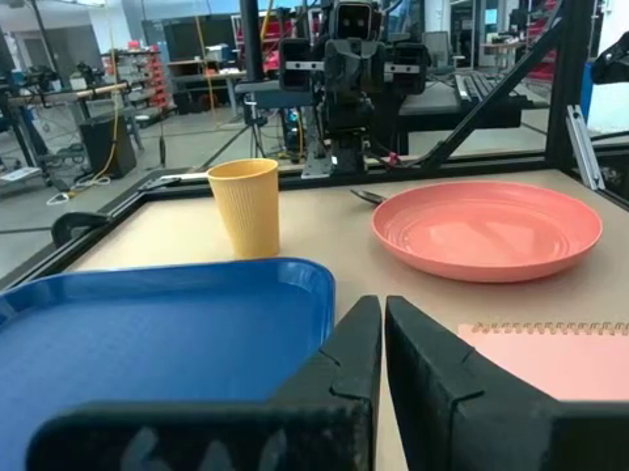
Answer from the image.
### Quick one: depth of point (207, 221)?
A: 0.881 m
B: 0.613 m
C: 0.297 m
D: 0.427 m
B: 0.613 m

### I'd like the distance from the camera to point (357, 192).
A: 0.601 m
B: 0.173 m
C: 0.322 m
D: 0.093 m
A: 0.601 m

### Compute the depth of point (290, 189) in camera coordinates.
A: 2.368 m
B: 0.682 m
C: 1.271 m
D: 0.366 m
B: 0.682 m

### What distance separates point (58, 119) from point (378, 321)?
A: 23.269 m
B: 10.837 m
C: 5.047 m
C: 5.047 m

